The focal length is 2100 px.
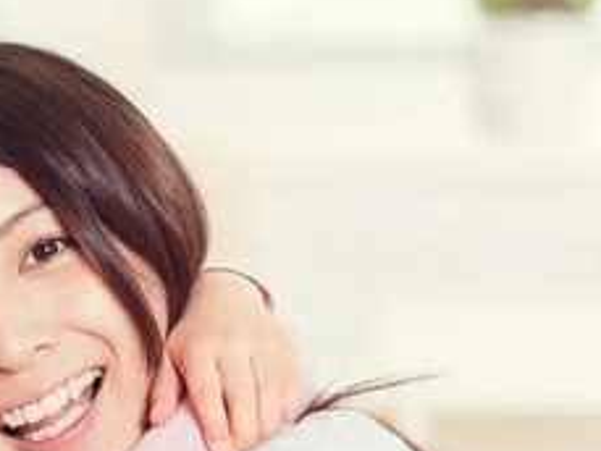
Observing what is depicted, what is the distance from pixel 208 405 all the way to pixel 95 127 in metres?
0.20

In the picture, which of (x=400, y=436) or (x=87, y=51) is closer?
(x=400, y=436)

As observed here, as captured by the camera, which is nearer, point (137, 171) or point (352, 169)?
point (137, 171)

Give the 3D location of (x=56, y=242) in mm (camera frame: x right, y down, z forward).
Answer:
(-153, 11, 1315)

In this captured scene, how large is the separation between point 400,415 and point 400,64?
682 millimetres

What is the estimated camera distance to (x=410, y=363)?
263 cm

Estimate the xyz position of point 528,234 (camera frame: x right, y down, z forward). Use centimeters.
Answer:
(33, 1, 306)

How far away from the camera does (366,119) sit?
3.09 metres

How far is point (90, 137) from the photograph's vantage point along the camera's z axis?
4.32 ft

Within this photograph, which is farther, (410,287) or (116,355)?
(410,287)

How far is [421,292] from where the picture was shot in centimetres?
304

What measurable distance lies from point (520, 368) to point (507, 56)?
48cm

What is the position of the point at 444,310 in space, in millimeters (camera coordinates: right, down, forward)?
(182, 108, 2649)

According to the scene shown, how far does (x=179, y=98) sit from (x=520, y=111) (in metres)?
0.52

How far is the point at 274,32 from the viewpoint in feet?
10.4

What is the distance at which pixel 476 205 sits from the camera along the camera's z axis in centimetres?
306

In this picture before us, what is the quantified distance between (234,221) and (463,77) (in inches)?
18.2

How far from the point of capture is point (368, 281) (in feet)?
9.96

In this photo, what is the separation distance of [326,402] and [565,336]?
4.39 ft

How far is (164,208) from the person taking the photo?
1356mm

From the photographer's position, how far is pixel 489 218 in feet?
10.1
